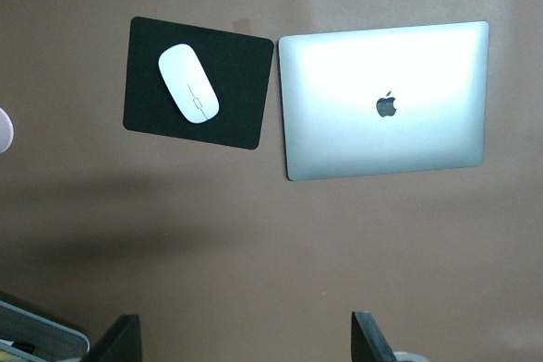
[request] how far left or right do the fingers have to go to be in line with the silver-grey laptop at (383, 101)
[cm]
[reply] right: 17.7
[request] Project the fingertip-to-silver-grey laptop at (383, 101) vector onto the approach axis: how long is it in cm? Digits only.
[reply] 38.1
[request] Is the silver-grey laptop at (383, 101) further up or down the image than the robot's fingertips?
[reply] up
